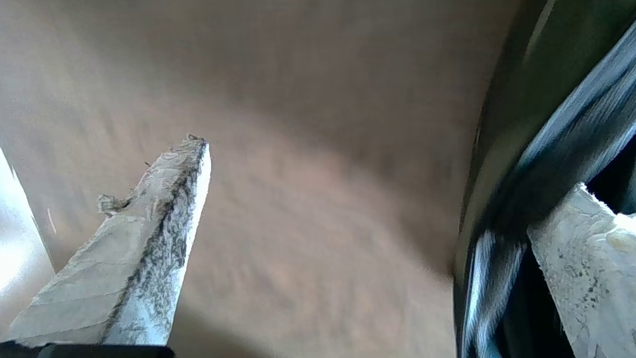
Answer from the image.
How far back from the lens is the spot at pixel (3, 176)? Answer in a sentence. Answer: The spot at pixel (3, 176) appears at a camera distance of 45.8 cm.
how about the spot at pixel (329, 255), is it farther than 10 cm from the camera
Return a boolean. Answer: True
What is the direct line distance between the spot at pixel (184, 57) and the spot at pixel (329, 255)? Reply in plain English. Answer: Straight-line distance, the spot at pixel (184, 57) to the spot at pixel (329, 255): 20.1 cm.
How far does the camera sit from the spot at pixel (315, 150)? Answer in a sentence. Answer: The distance from the camera to the spot at pixel (315, 150) comes out to 30.3 cm.
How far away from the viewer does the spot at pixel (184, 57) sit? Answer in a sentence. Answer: The distance from the camera to the spot at pixel (184, 57) comes out to 30.1 cm.
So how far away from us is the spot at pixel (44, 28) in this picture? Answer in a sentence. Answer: The distance from the camera to the spot at pixel (44, 28) is 33.4 cm.
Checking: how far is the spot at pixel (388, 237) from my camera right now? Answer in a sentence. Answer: From the viewpoint of this photo, the spot at pixel (388, 237) is 32.1 cm away.
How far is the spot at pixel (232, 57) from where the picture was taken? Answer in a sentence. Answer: Along the camera's viewing axis, the spot at pixel (232, 57) is 28.8 cm out.
